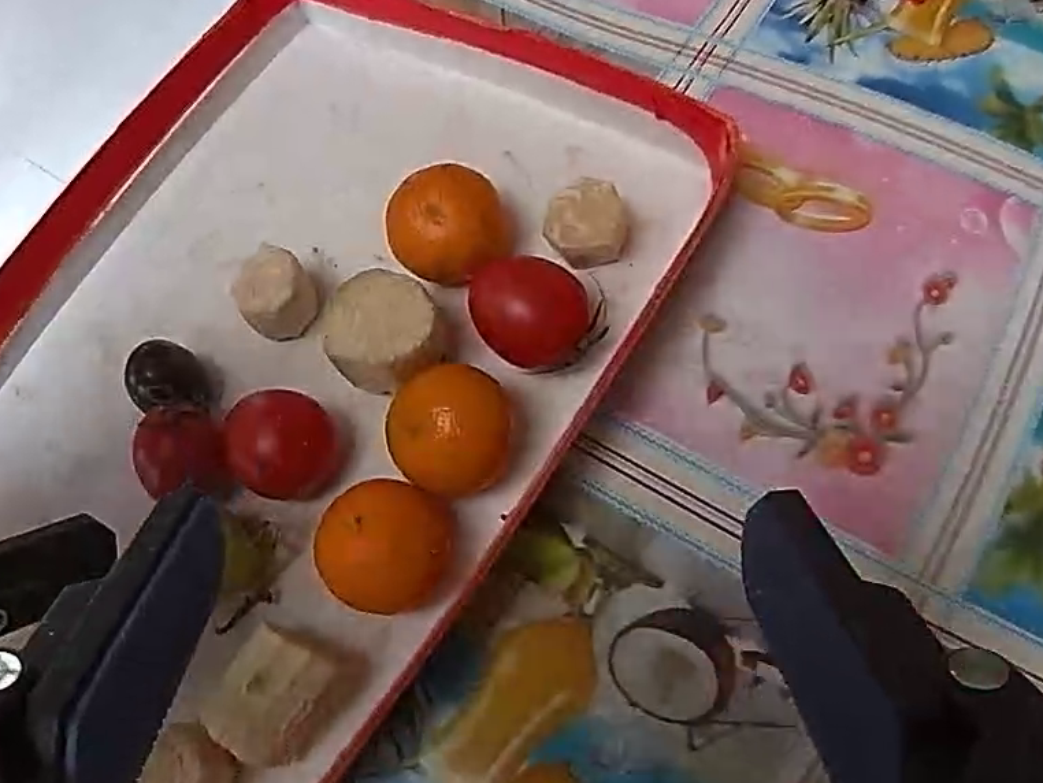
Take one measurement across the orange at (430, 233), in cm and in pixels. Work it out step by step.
Real span ≈ 3.7 cm
Opposite edges: (394, 258), (497, 189)
Span in the image = √((497 - 394)² + (258 - 189)²) = 124 px
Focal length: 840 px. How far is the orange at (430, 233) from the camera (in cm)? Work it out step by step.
Distance = focal length · real span / span in the image = 840 · 3.7 / 124 = 25.1 cm
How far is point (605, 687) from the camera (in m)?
0.195
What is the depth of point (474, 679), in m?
0.204
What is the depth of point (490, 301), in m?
0.232
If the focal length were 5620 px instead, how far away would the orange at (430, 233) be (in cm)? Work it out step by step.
Distance = focal length · real span / span in the image = 5620 · 3.7 / 124 = 167.7 cm
